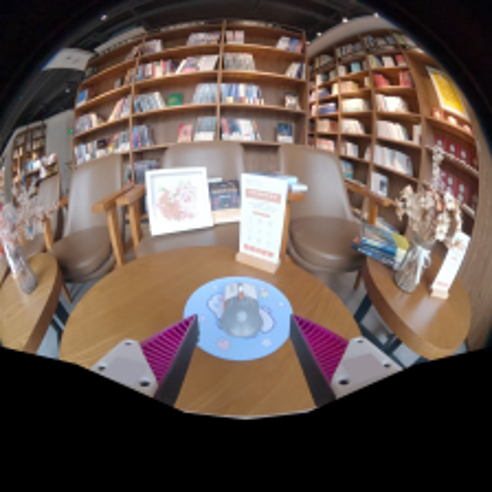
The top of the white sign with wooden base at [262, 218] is 207 millimetres above the table.
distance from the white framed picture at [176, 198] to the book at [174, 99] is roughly 1486 millimetres
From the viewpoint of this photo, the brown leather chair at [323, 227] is 933 millimetres away.
